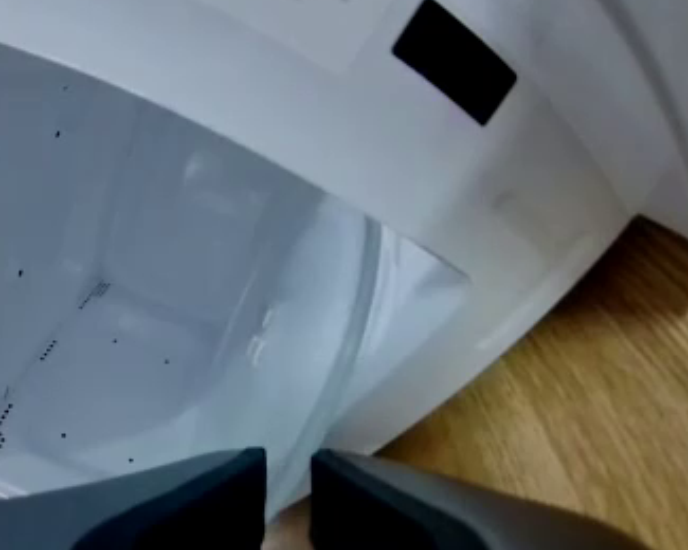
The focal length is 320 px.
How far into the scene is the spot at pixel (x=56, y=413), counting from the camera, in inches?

7.4 in

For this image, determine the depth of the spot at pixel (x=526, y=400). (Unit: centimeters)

10.2 cm

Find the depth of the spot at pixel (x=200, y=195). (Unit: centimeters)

28.7 cm

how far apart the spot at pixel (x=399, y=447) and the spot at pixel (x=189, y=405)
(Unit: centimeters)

23.0 cm

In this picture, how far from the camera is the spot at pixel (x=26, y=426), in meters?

0.159 m

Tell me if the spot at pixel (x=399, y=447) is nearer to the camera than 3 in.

nope

